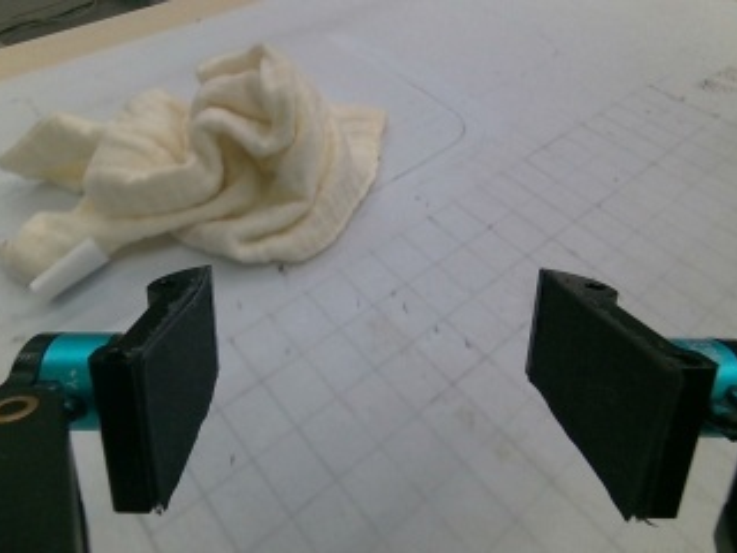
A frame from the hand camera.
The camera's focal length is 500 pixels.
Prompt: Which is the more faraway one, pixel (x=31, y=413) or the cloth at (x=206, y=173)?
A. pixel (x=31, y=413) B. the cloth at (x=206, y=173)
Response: B. the cloth at (x=206, y=173)

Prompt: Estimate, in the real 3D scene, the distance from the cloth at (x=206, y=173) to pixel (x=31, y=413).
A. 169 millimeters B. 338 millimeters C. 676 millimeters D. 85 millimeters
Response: A. 169 millimeters

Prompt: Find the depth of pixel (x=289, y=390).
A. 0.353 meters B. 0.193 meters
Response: B. 0.193 meters

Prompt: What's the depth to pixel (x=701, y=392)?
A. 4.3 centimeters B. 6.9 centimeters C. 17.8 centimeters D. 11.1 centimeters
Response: B. 6.9 centimeters

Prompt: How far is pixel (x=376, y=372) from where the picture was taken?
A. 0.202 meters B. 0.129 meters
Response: A. 0.202 meters

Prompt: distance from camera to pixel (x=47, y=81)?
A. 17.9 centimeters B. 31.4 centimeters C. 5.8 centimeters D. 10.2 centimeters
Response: B. 31.4 centimeters

